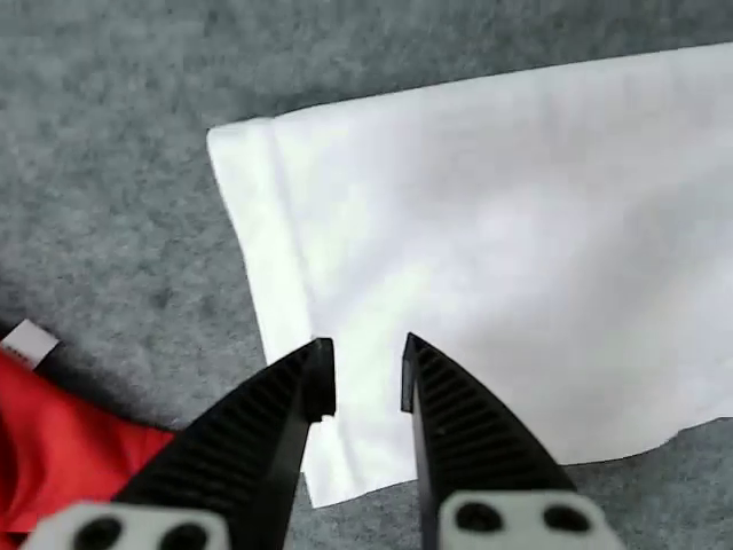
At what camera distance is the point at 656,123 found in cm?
16.5

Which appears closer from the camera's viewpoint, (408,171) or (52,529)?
(52,529)

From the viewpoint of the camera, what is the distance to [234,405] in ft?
0.34

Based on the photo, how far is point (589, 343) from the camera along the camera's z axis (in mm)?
193

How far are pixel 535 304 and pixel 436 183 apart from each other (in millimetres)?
58

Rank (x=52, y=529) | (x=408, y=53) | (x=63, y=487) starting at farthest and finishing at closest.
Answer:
(x=63, y=487)
(x=408, y=53)
(x=52, y=529)

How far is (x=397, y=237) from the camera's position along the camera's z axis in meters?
0.18

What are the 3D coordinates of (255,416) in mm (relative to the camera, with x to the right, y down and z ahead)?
(-19, 29, 102)

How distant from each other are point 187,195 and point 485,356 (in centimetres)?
12.2

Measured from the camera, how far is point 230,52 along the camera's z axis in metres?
0.16

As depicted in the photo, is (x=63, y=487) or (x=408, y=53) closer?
(x=408, y=53)

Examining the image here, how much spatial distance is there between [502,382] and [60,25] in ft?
0.63

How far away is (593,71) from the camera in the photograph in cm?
15.8

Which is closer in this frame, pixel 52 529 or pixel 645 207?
pixel 52 529

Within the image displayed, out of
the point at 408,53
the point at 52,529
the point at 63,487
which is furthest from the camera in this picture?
the point at 63,487

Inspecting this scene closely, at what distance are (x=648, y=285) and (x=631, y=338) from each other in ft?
0.07

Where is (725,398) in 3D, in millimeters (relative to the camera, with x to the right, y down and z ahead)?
(149, 51, 208)

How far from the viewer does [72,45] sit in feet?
0.51

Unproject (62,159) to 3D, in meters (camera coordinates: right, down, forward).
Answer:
(-0.093, -0.035, 0.168)

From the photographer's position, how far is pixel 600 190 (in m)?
0.17

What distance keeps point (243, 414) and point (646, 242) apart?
0.15 metres

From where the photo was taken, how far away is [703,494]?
9.12 inches

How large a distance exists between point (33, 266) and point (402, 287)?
0.424 feet
